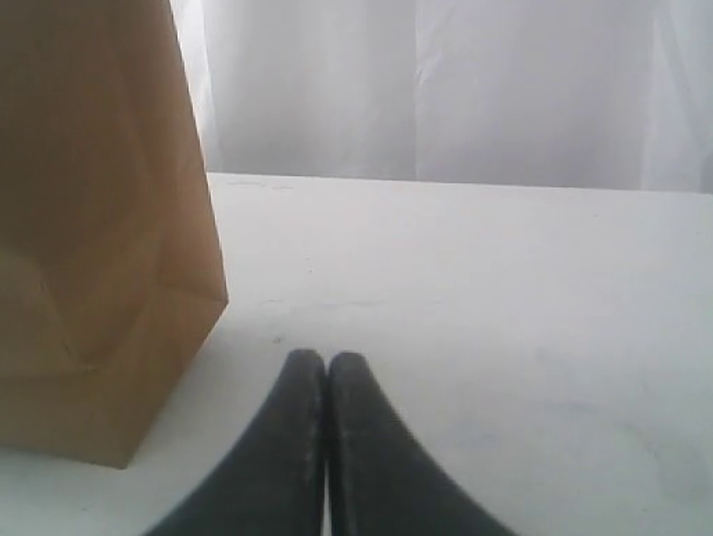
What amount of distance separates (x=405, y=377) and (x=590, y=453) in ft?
0.383

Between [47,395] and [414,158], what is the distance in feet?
1.771

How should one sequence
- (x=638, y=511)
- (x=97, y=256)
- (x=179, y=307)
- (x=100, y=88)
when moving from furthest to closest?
(x=179, y=307) → (x=638, y=511) → (x=97, y=256) → (x=100, y=88)

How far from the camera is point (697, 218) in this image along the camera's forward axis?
0.669m

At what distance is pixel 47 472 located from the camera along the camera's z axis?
0.378 meters

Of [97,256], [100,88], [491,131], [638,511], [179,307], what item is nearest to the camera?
[100,88]

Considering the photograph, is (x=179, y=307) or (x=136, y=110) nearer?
(x=136, y=110)

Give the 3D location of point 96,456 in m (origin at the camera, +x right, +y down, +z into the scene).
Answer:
(-0.143, 0.103, 0.381)

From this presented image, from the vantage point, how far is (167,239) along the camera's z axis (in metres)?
0.378

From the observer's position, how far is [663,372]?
1.511ft

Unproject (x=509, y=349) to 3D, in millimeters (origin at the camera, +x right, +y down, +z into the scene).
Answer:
(105, 55, 482)

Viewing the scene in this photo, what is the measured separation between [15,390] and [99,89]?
0.177 meters

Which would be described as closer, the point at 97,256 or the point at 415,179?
the point at 97,256

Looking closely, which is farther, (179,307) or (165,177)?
(179,307)

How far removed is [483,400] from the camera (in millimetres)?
435

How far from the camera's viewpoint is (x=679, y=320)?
51.5 cm

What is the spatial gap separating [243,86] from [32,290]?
0.531 metres

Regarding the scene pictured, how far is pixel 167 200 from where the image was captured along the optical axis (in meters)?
0.364

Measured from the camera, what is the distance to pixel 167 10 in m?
0.323

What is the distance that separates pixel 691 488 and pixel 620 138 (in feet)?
1.582

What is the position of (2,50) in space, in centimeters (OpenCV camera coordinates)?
(-13.9, -8.5, 25.8)

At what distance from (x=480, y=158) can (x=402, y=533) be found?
2.492 feet

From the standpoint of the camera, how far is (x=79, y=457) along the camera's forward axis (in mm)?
386
